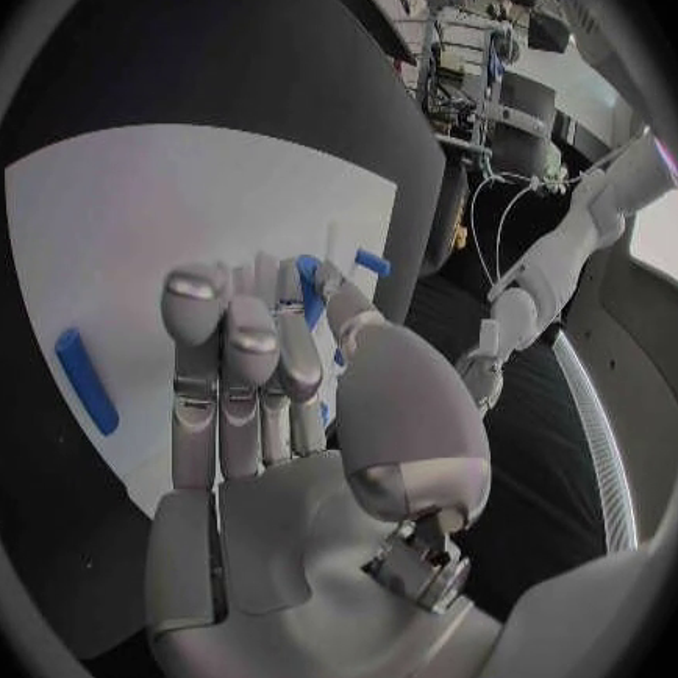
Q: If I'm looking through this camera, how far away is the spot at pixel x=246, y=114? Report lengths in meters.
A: Around 0.091 meters.
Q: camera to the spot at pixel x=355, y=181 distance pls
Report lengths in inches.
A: Around 8.0 inches.
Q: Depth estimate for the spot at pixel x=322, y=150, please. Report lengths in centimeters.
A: Maybe 15.3 centimeters.
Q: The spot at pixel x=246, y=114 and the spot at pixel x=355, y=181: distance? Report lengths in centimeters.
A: 13.8 centimeters or so.
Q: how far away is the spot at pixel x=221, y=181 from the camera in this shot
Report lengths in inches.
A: Roughly 3.8 inches from the viewpoint.
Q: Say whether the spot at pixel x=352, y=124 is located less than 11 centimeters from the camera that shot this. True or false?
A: false
